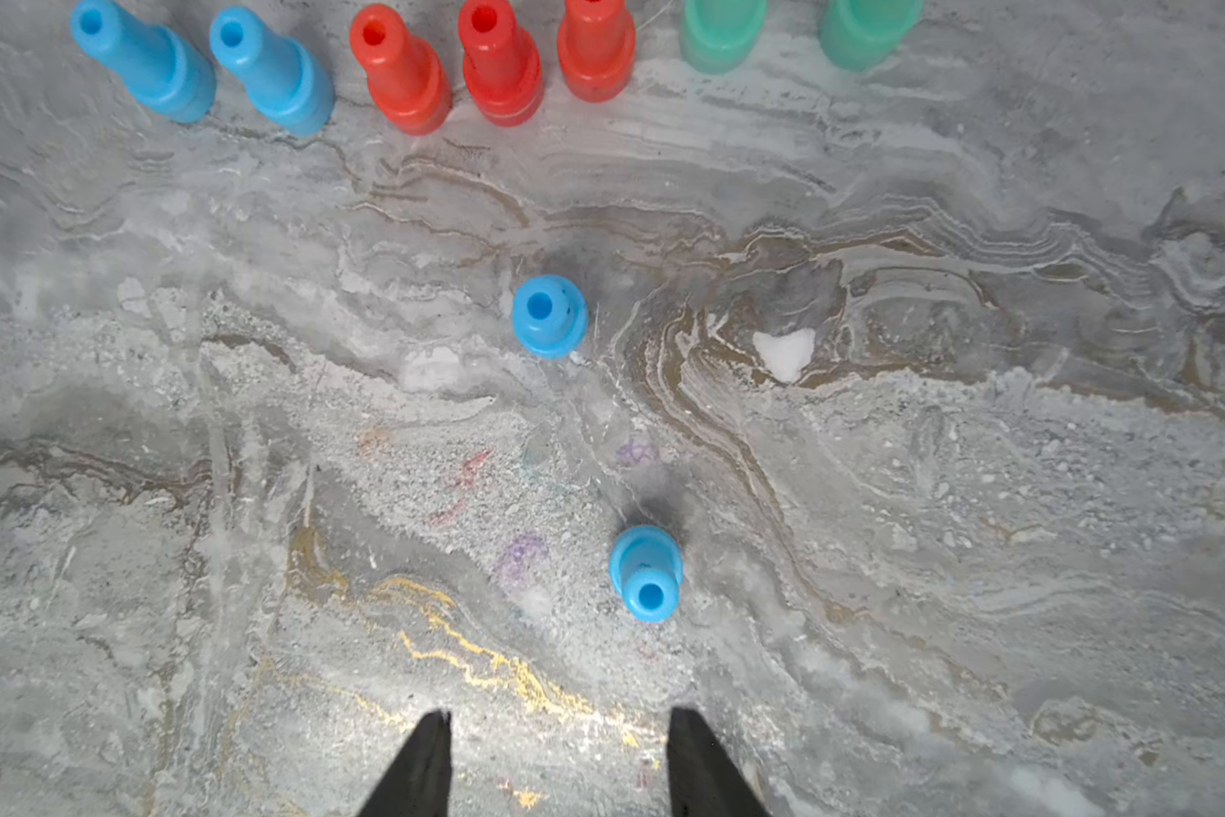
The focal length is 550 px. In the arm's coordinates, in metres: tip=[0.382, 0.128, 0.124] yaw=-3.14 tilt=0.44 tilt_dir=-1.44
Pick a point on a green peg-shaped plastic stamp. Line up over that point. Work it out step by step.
Green peg-shaped plastic stamp: pixel (876, 4)
Spot straight below the gripper: (586, 564)
Offset right in the image ~ 0.087 m
Offset up in the image ~ 0.168 m
Image right, in the arm's axes = (cos(yaw), sin(yaw)) = (cos(-3.14), sin(-3.14)) = (-1.000, -0.002)
Image up, in the arm's axes = (-sin(yaw), cos(yaw)) = (0.002, -1.000)
Move = offset right * image right + offset up * image up = 0.087 * (-1.000, -0.002) + 0.168 * (0.002, -1.000) = (-0.087, -0.168) m
Target = tip + move = (0.382, 0.128) + (-0.087, -0.168) = (0.295, -0.040) m
Distance to move = sqrt((-0.087)**2 + (-0.168)**2) = 0.189 m
Lined up already (within 0.02 m)? 0.189 >= 0.02, so no
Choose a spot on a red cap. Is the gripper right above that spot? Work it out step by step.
Red cap: pixel (410, 90)
Spot straight below the gripper: (586, 564)
Offset right in the image ~ -0.058 m
Offset up in the image ~ 0.151 m
Image right, in the arm's axes = (cos(yaw), sin(yaw)) = (cos(-3.14), sin(-3.14)) = (-1.000, -0.002)
Image up, in the arm's axes = (-sin(yaw), cos(yaw)) = (0.002, -1.000)
Move = offset right * image right + offset up * image up = -0.058 * (-1.000, -0.002) + 0.151 * (0.002, -1.000) = (0.058, -0.151) m
Target = tip + move = (0.382, 0.128) + (0.058, -0.151) = (0.440, -0.023) m
Distance to move = sqrt(0.058**2 + (-0.151)**2) = 0.162 m
Lined up (within 0.02 m)? 0.162 >= 0.02, so no
